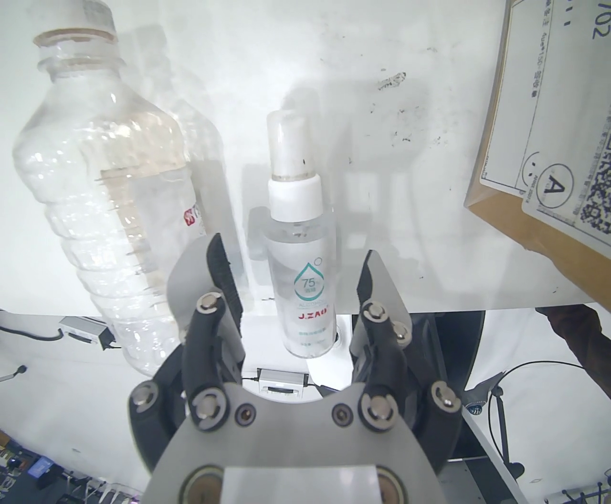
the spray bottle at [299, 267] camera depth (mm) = 111
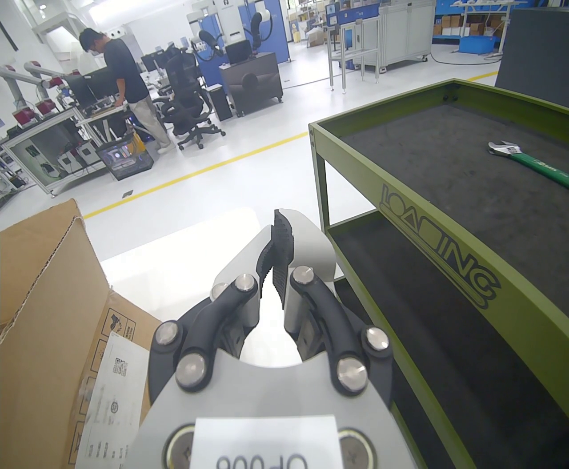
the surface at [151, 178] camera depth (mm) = 2183
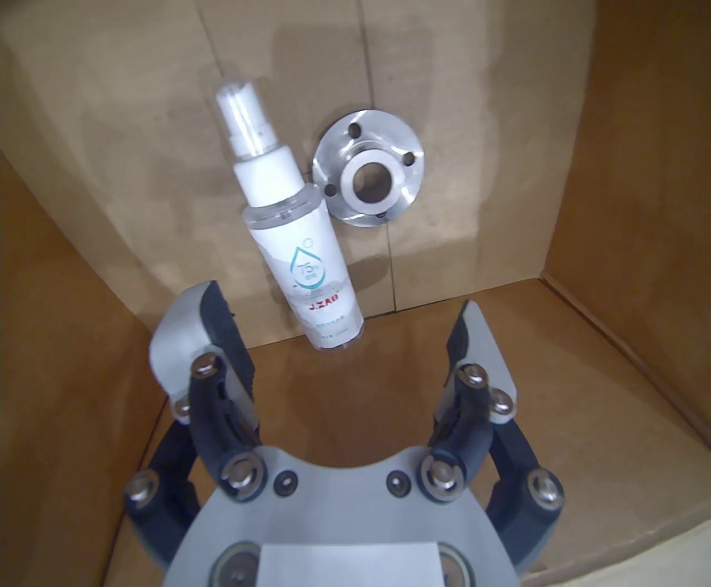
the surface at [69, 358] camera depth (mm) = 127
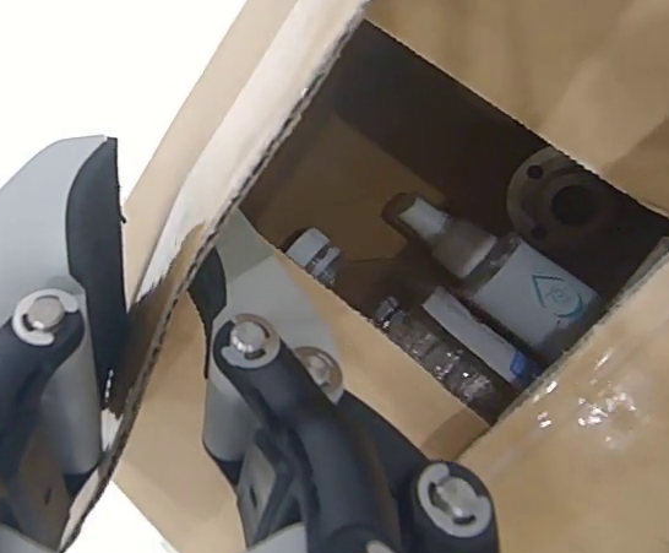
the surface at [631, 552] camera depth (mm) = 188
